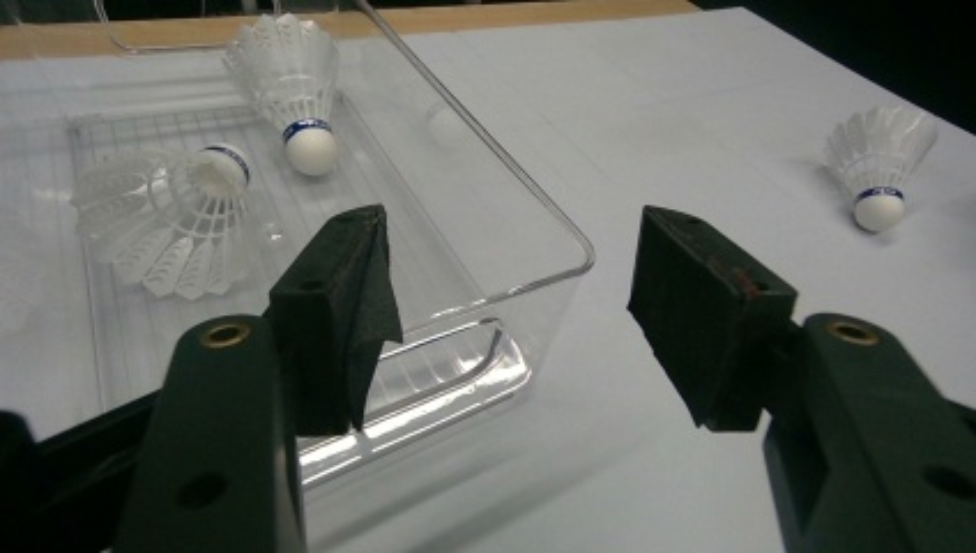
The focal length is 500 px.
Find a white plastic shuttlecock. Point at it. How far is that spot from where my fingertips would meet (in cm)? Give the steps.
Where the fingertips would meet: pixel (510, 255), depth ≈ 10.8 cm
White plastic shuttlecock: pixel (880, 144), depth ≈ 32.9 cm
Ahead = object depth − fingertip depth = 32.9 − 10.8 = 22.1 cm
Right of the fingertips ≈ 25.6 cm
Down from the fingertips ≈ -8.4 cm
Total distance = √(ahead² + right² + down²) = √(22.1² + 25.6² + (-8.4)²) = 34.8 cm
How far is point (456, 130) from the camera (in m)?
0.215
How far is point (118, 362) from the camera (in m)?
0.188
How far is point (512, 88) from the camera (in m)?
0.387
